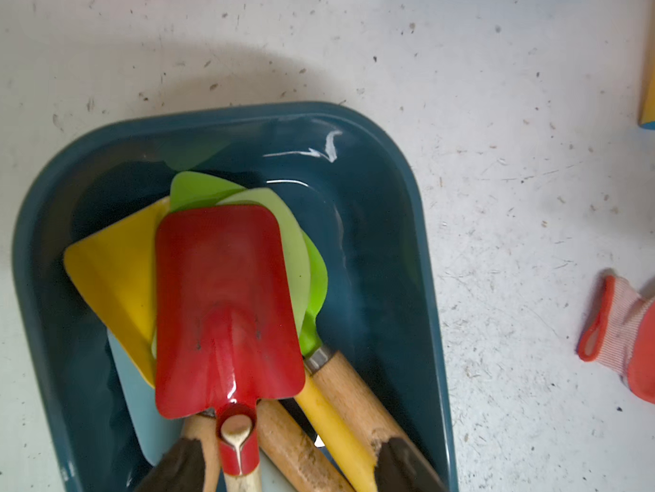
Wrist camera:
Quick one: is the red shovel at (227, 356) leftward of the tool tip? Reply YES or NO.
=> YES
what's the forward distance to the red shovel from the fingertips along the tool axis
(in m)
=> 0.051 m
